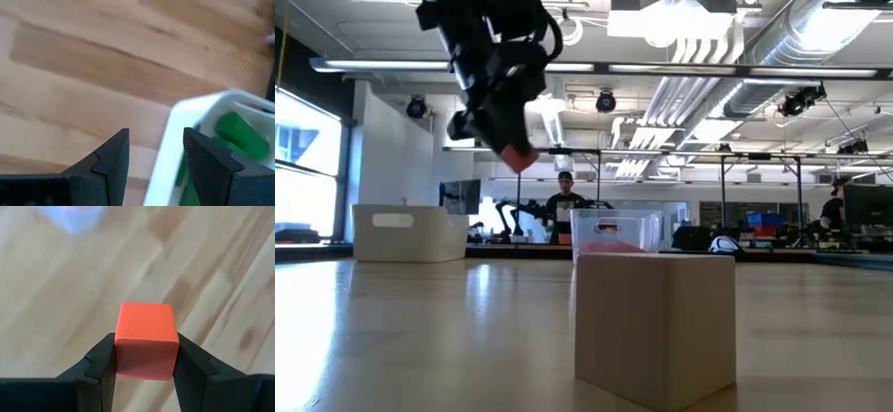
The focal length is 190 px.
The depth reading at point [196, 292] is 28 cm.
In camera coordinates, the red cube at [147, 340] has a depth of 9 cm.
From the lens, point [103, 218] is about 24 cm away.
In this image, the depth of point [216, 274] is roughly 29 cm.
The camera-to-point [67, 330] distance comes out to 22 cm.
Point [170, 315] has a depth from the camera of 10 cm.
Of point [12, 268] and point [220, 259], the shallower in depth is point [12, 268].
